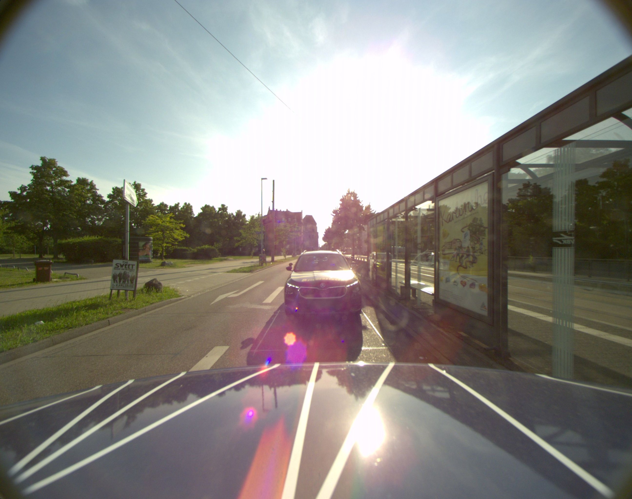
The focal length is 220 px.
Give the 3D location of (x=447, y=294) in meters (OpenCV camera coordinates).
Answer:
(2.08, 0.68, 3.55)

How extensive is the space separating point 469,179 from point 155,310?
25.7 ft

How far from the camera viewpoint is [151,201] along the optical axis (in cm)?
4145

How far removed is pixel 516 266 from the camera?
617 inches

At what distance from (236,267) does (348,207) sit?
11631 mm

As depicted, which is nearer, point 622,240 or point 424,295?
point 424,295

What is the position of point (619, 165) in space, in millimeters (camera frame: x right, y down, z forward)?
(3787, -1088, 2778)

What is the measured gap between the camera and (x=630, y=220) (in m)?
19.2

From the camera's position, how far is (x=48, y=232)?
30.8 metres

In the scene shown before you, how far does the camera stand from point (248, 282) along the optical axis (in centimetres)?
1208

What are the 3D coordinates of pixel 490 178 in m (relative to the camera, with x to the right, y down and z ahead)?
(2.09, -0.88, 2.69)

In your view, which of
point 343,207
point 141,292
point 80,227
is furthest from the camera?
point 80,227

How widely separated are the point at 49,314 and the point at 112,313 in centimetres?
127

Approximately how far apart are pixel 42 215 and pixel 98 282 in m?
30.3

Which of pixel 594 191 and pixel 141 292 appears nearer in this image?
pixel 141 292

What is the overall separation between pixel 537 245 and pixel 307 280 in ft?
91.0

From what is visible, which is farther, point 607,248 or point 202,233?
point 202,233

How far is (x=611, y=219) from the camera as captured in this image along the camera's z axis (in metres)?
18.0

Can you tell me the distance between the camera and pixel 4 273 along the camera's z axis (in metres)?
14.0

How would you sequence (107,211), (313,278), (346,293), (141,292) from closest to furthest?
1. (346,293)
2. (313,278)
3. (141,292)
4. (107,211)

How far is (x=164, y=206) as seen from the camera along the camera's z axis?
4383cm

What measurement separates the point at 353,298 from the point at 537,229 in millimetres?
27963

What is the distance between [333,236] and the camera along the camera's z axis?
113 ft
